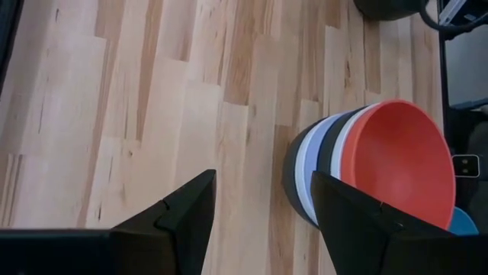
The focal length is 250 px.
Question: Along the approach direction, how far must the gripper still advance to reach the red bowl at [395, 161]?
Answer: Still 180 millimeters.

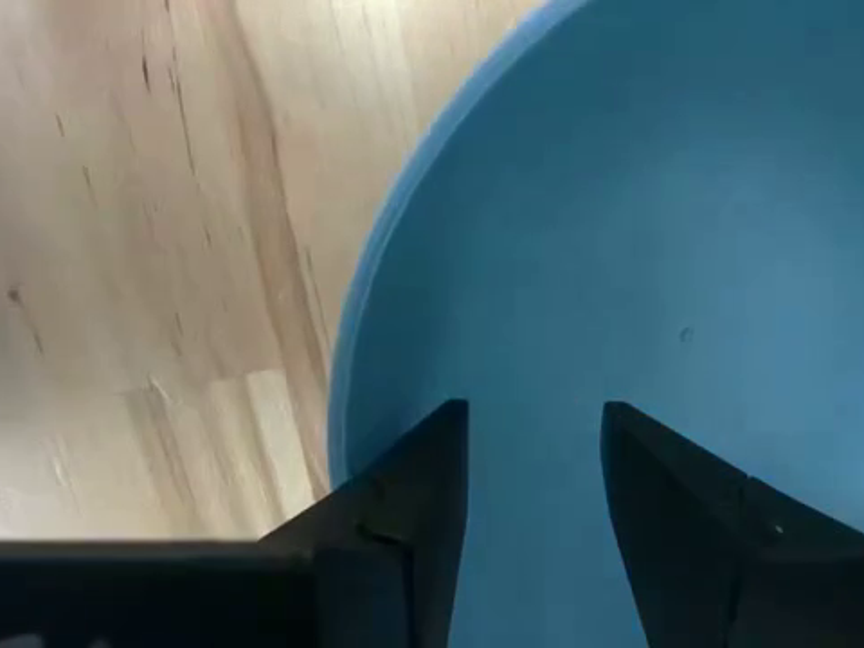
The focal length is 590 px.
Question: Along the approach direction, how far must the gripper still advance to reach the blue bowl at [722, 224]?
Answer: Still 48 millimeters.

